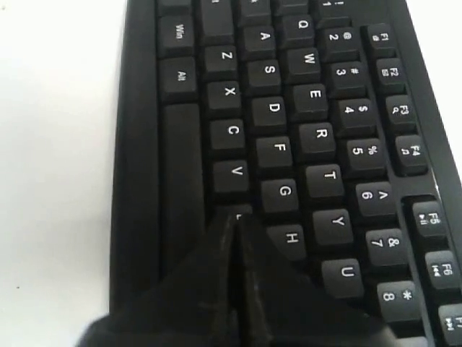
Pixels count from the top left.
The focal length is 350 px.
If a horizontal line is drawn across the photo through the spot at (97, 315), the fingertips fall above it.
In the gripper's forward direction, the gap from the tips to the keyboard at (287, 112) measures 0.055 m.
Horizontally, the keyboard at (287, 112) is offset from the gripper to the right.
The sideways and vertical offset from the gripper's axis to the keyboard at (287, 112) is 0.025 m right and 0.038 m up.
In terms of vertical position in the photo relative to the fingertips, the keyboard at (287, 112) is further up.
